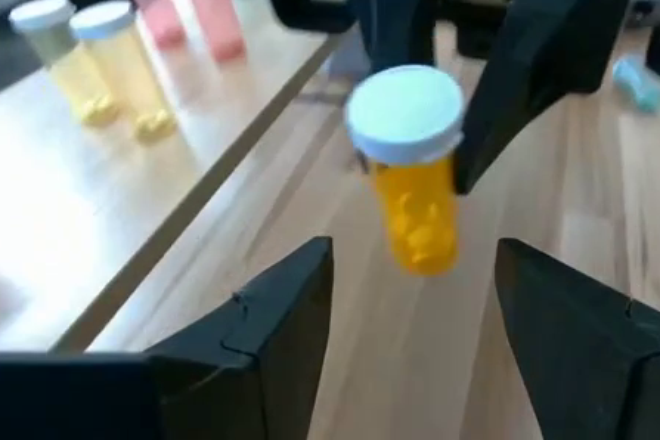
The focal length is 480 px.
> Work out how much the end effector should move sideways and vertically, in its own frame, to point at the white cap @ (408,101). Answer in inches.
Left 0.1 inches, up 1.3 inches
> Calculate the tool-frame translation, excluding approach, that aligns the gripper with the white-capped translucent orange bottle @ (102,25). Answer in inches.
Left 5.1 inches, up 1.9 inches
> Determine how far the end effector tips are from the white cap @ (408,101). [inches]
1.5 inches
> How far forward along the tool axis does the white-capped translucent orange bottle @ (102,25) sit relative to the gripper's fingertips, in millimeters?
117 millimeters
